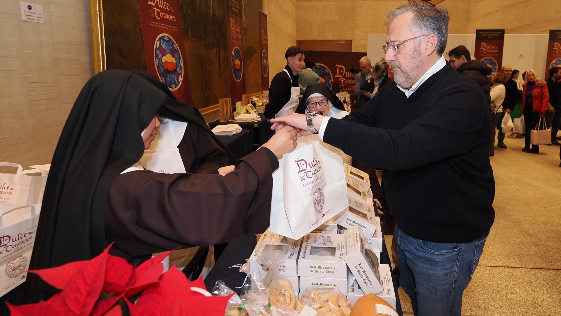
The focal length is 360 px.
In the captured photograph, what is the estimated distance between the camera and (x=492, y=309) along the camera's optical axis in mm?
2822

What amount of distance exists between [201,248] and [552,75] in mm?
9384

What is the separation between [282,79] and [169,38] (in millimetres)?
1730

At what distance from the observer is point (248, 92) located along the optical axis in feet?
28.3

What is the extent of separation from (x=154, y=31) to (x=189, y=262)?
3121 millimetres

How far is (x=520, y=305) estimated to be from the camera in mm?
2871

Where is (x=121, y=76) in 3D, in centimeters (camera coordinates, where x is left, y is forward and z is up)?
(56, 128, 29)

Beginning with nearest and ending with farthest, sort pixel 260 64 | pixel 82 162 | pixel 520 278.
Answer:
pixel 82 162 < pixel 520 278 < pixel 260 64

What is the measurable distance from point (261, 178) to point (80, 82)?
2485 millimetres

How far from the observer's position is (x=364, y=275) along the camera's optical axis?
1.40 metres

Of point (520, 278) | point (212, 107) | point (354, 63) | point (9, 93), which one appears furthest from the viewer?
point (354, 63)

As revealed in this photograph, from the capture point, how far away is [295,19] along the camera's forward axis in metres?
15.2

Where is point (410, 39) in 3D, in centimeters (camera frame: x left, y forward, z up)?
(-55, 154, 50)

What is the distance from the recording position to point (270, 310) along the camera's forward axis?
126 centimetres

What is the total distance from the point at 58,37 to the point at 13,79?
23.3 inches

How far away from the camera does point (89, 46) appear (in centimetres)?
311

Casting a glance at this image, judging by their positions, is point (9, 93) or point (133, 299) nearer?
point (133, 299)

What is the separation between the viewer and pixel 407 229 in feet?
5.62

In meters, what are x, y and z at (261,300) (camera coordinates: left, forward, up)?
(0.07, 1.30, -0.51)

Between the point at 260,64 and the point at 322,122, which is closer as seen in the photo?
the point at 322,122

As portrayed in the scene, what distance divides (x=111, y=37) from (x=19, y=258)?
2269 mm

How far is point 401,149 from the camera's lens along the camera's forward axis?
134 centimetres

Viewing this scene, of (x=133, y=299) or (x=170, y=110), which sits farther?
(x=170, y=110)
